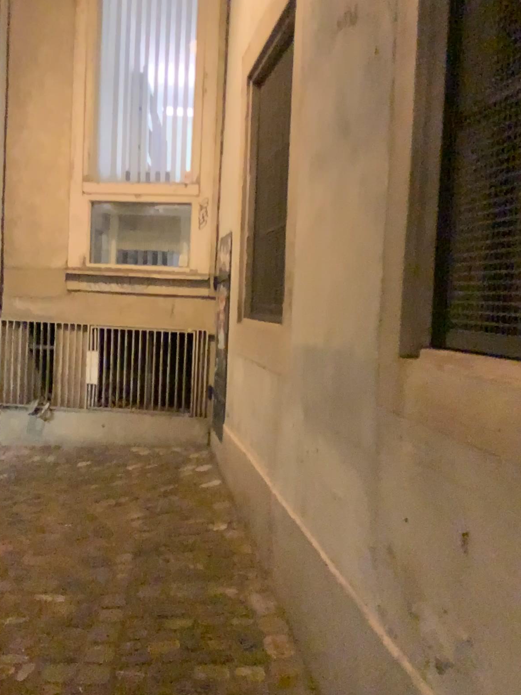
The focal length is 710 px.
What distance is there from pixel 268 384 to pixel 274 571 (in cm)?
72

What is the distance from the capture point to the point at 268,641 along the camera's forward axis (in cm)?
228

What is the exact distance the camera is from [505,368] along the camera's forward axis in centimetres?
114

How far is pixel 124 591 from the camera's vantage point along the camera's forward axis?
260 centimetres

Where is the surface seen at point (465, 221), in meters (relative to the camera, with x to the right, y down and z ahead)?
(0.43, -0.27, 1.49)

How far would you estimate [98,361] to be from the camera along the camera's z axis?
4929 millimetres

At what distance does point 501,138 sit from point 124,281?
3.76 m

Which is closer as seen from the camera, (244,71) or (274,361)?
(274,361)

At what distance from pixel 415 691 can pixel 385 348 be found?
69cm

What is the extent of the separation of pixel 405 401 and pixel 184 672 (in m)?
1.19

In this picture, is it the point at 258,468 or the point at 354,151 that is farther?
the point at 258,468

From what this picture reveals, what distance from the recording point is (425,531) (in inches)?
53.8

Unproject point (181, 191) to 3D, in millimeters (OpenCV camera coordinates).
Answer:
(-531, -1050, 4722)

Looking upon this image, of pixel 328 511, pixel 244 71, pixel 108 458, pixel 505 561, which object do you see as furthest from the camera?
pixel 108 458

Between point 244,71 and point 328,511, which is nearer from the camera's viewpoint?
point 328,511

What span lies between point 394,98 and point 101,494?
2803 mm

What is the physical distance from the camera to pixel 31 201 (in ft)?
16.3

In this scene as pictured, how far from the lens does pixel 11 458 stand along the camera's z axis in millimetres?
4472

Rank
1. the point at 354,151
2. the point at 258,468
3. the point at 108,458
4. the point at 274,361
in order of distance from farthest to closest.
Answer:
the point at 108,458 → the point at 258,468 → the point at 274,361 → the point at 354,151

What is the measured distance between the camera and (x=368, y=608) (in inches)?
64.5

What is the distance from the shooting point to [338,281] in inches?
77.2

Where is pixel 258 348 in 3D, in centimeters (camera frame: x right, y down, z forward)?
(-1, 0, 317)

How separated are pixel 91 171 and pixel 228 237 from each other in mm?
1454
